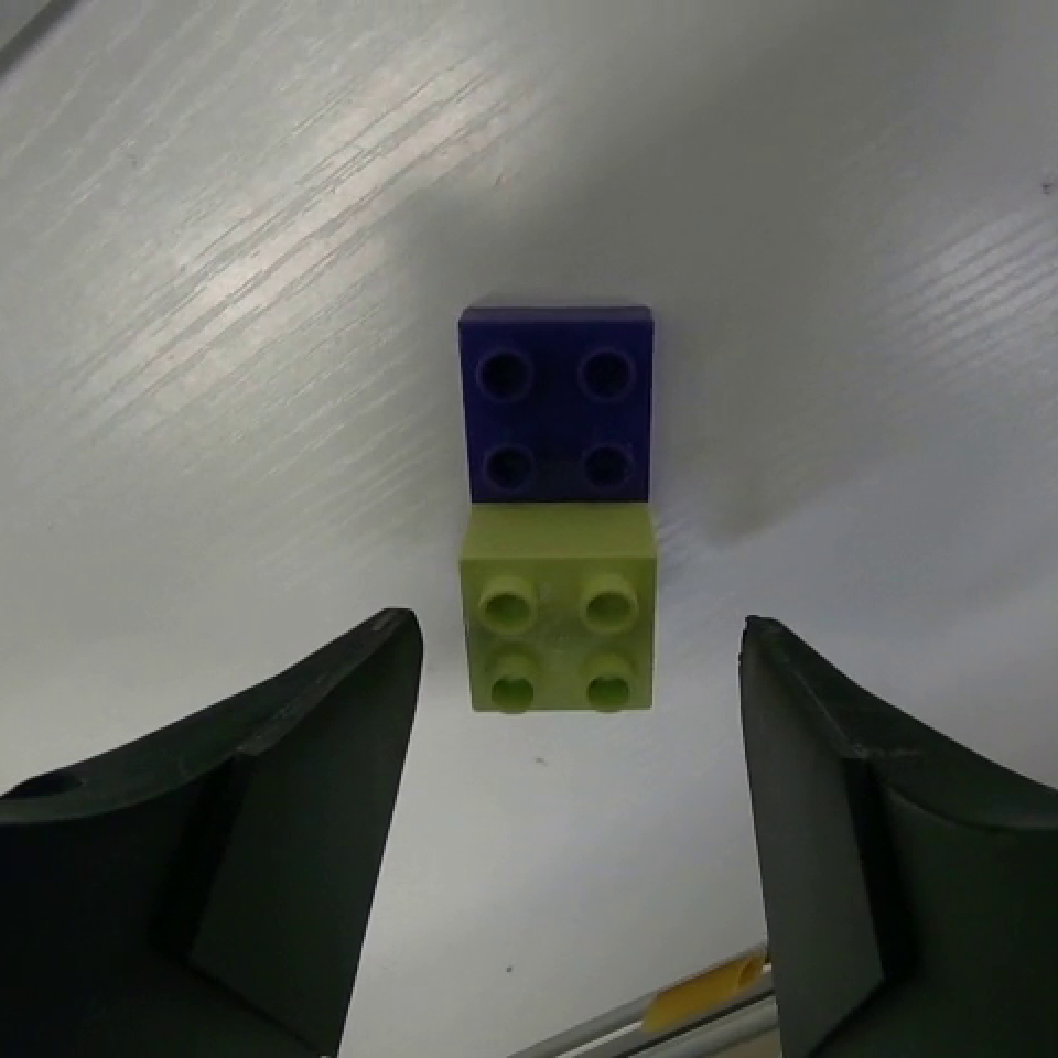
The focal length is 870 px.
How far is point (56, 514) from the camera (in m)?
0.160
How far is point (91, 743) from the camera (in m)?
0.187
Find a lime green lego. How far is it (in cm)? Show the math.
Position in the image: (556, 574)
Edges: (558, 503), (558, 708)
Size in pixels = 708 - 503 = 205 px
Physical size ≈ 3.5 cm
Distance = focal length × physical size / size in pixels = 870 × 3.5 / 205 = 14.9 cm
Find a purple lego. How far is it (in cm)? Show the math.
Position in the image: (556, 380)
Edges: (556, 309), (556, 501)
Size in pixels = 501 - 309 = 192 px
Physical size ≈ 3.2 cm
Distance = focal length × physical size / size in pixels = 870 × 3.2 / 192 = 14.5 cm
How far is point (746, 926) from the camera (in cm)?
22.2
